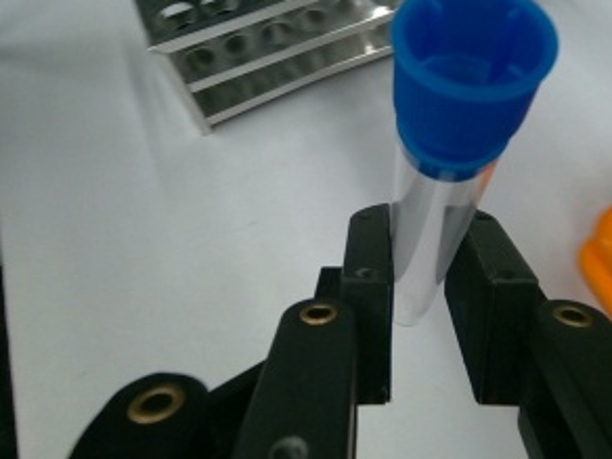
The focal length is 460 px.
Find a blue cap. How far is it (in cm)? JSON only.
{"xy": [472, 34], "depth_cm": 5.2}
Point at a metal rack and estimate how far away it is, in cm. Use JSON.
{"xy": [269, 47], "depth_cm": 25.9}
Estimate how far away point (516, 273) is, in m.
0.075
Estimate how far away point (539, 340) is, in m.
0.067
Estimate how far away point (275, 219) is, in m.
0.258
